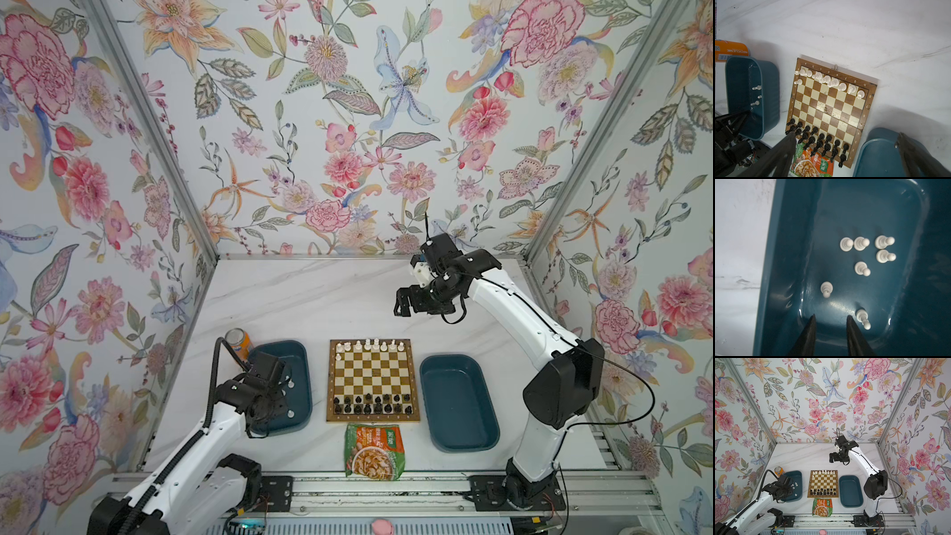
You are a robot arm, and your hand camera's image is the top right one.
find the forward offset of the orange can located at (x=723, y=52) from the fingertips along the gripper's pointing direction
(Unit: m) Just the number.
0.256
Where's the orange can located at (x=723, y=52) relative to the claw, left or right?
left
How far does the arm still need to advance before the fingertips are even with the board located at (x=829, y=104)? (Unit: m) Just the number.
0.171
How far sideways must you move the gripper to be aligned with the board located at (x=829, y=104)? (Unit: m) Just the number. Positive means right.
-0.044
